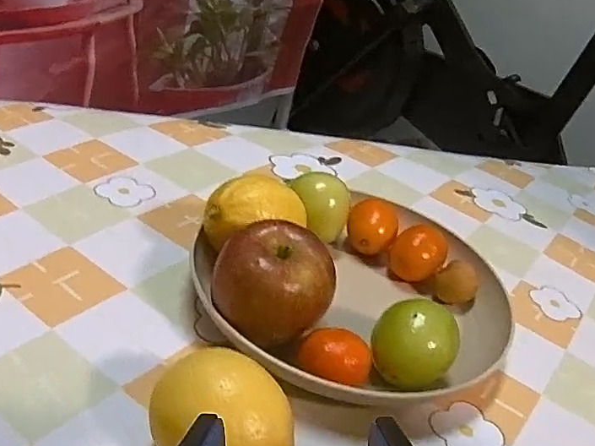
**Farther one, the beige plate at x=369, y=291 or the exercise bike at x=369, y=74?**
The exercise bike

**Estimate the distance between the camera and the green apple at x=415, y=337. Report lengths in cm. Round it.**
~31cm

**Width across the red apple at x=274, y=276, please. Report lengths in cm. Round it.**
~6cm

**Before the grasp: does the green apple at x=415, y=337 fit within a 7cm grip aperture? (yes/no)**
Yes

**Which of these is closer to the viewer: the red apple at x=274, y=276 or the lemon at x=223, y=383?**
The lemon

